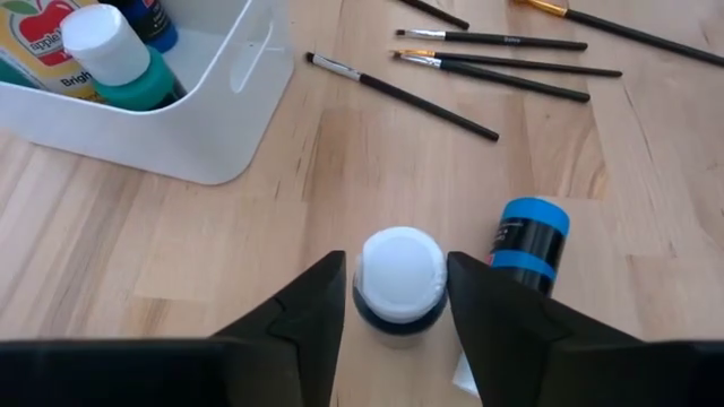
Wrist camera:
left or right: which way does the blue bottle go to reach the white cap seen at (x=398, y=283)?
A. left
B. right
A.
To get the white cap seen at (x=398, y=283) over to the blue bottle, would it have to move closer to the camera or farther from the camera?
A. closer
B. farther
B.
Is the white cap seen at (x=398, y=283) less than 0.44 inches in width?
A. No
B. Yes
A.
